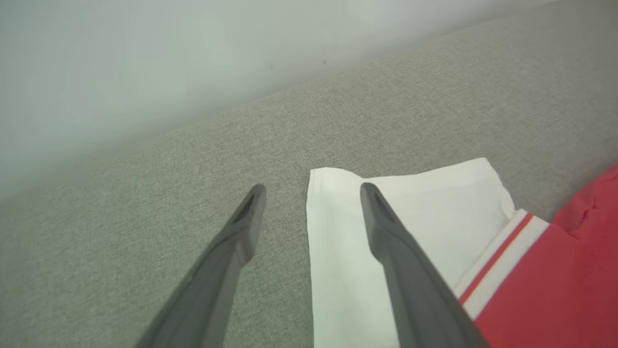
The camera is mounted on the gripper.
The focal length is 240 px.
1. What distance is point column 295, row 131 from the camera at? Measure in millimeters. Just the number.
220
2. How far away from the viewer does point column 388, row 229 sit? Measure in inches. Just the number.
3.1
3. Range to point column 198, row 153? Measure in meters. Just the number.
0.208
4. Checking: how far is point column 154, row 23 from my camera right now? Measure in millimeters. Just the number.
246
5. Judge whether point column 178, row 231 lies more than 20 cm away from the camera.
no
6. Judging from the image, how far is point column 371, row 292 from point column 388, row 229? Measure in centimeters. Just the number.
8.2
